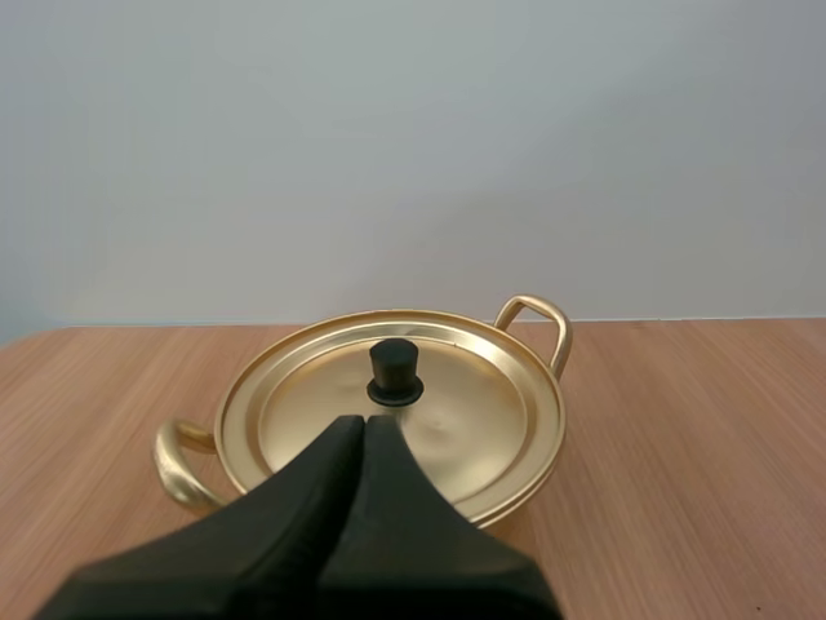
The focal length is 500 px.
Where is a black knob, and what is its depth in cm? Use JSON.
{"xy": [394, 386], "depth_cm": 23.6}
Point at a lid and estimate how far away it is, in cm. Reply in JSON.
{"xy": [474, 401], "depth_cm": 24.5}
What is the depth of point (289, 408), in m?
0.241
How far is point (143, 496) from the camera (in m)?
0.285
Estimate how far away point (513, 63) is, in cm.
34.4
